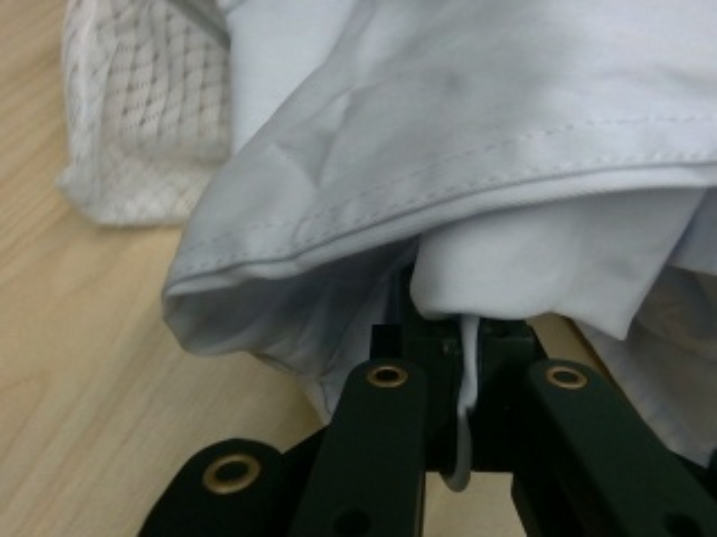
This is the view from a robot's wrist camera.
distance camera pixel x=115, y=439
12.8 centimetres
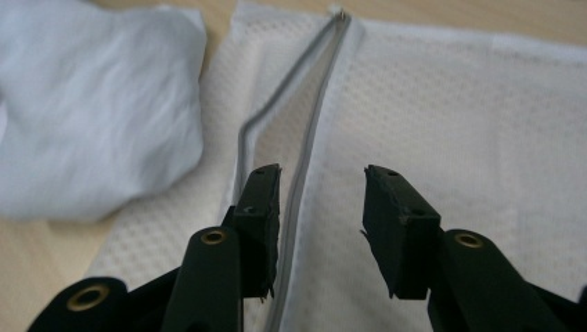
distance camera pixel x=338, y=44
22.3 centimetres
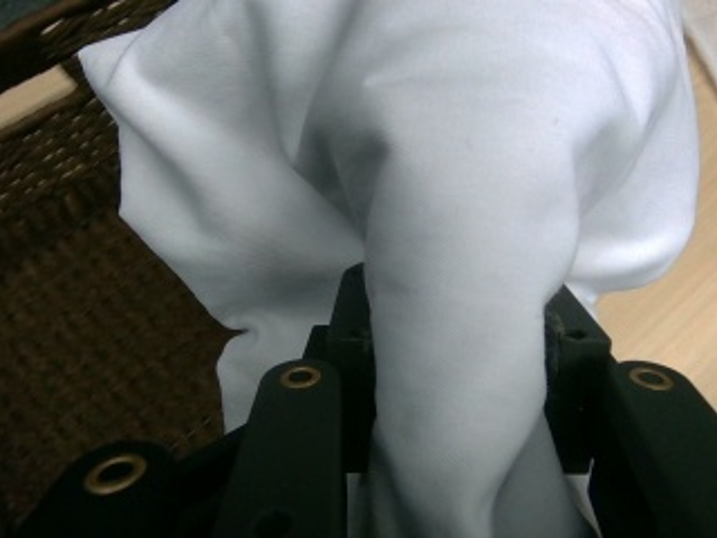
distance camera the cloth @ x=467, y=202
6.7 centimetres
